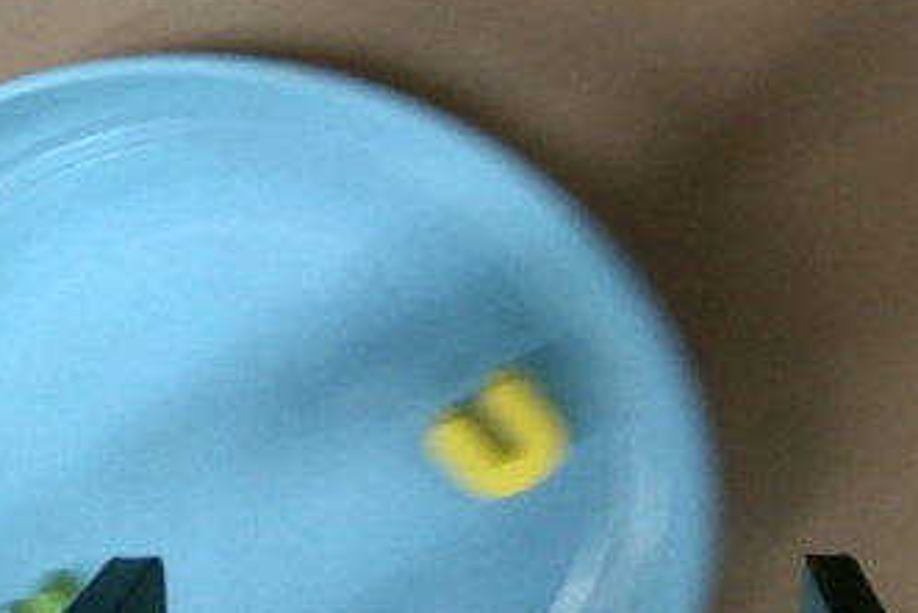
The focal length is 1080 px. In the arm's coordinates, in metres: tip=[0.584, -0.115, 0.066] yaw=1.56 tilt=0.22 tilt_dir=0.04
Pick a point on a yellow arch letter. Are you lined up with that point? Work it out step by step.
Yellow arch letter: pixel (497, 436)
Going straight down, the gripper lands at: (501, 380)
Gap right in the picture ≈ -0.002 m
Gap up in the picture ≈ -0.014 m
Picture right, in the arm's axes = (cos(yaw), sin(yaw)) = (cos(1.56), sin(1.56)) = (0.011, 1.000)
Picture up, in the arm's axes = (-sin(yaw), cos(yaw)) = (-1.000, 0.011)
Move = gap right · picture right + gap up · picture up = -0.002 · (0.011, 1.000) + (-0.014) · (-1.000, 0.011) = (0.014, -0.002) m
Goal = tip + move = (0.584, -0.115) + (0.014, -0.002) = (0.598, -0.117) m
Distance to move = √(0.014² + (-0.002)²) = 0.014 m
Lined up (within 0.02 m)? 0.014 < 0.02, so yes
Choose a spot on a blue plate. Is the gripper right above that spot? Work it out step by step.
Blue plate: pixel (79, 300)
Going straight down, the gripper lands at: (501, 380)
Gap right in the picture ≈ -0.089 m
Gap up in the picture ≈ 0.017 m
Picture right, in the arm's axes = (cos(yaw), sin(yaw)) = (cos(1.56), sin(1.56)) = (0.011, 1.000)
Picture up, in the arm's axes = (-sin(yaw), cos(yaw)) = (-1.000, 0.011)
Move = gap right · picture right + gap up · picture up = -0.089 · (0.011, 1.000) + 0.017 · (-1.000, 0.011) = (-0.018, -0.089) m
Goal = tip + move = (0.584, -0.115) + (-0.018, -0.089) = (0.566, -0.204) m
Distance to move = √((-0.018)² + (-0.089)²) = 0.091 m
Lined up (within 0.02 m)? 0.091 ≥ 0.02, so no
